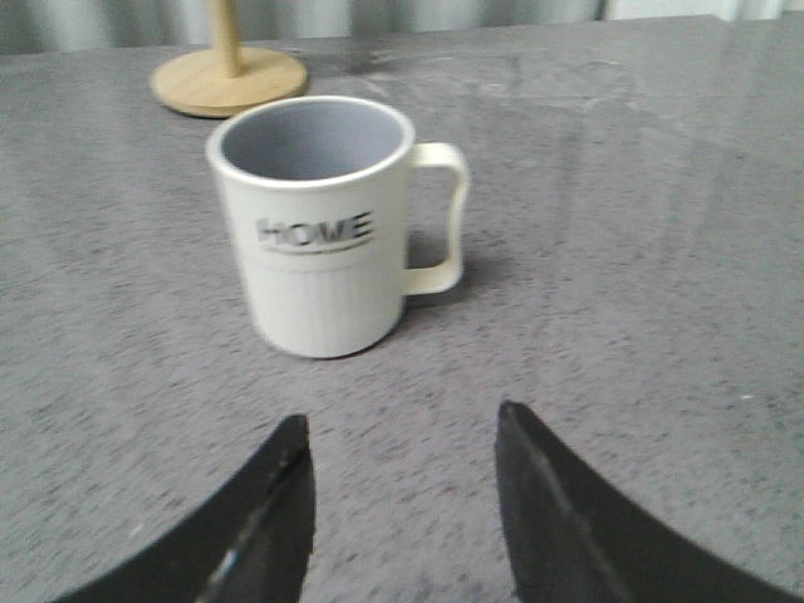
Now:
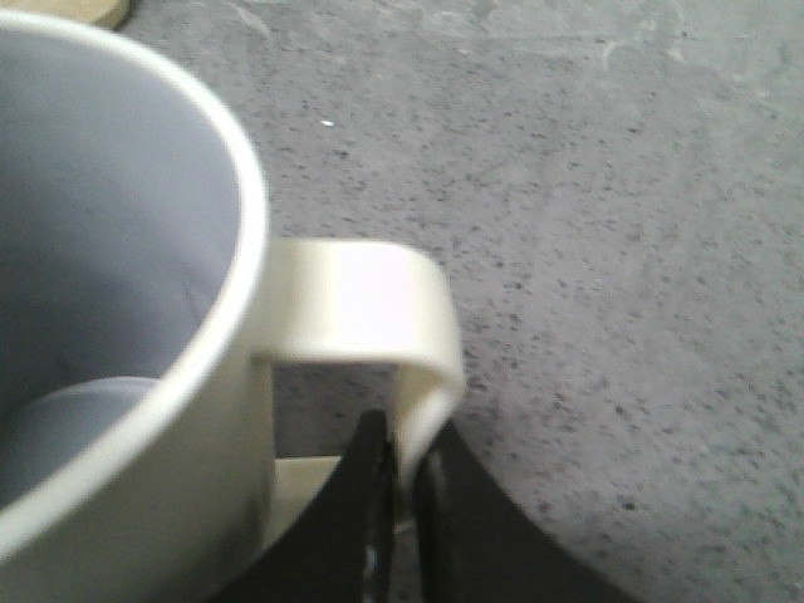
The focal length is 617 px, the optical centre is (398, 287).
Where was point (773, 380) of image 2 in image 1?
[645, 241]
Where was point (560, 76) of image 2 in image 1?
[560, 116]
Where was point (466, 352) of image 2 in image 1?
[496, 231]
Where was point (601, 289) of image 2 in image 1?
[567, 209]
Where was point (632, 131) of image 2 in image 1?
[597, 143]
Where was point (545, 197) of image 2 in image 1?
[544, 172]
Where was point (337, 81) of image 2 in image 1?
[429, 120]
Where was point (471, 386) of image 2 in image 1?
[500, 241]
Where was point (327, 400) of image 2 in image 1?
[434, 244]
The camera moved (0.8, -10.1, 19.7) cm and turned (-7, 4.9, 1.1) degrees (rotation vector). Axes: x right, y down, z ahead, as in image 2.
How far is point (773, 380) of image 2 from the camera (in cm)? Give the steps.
In image 1: (645, 241)
Lens distortion: small
Corrected for the turn = (645, 241) rotated by (7, -4.9, -1.1) degrees = (588, 162)
Shift in y = 162 − 380 = -218 px
Pixels from centre = 162 − 287 = -125 px
Depth = (focal length × move down − pixels from centre × move ahead) ÷ shift = (617 × (-10.1) − (-125) × 19.7) ÷ (-218) = (-6231.7 − (-2462.5)) ÷ (-218) = -3769.2 ÷ (-218) = 17.3 cm
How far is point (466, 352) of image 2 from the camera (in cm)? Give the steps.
In image 1: (496, 231)
Lens distortion: small
Corrected for the turn = (496, 231) rotated by (7, -4.9, -1.1) degrees = (442, 153)
Shift in y = 153 − 352 = -199 px
Pixels from centre = 153 − 287 = -134 px
Depth = (focal length × move down − pixels from centre × move ahead) ÷ shift = (617 × (-10.1) − (-134) × 19.7) ÷ (-199) = (-6231.7 − (-2639.8)) ÷ (-199) = -3591.9 ÷ (-199) = 18.0 cm
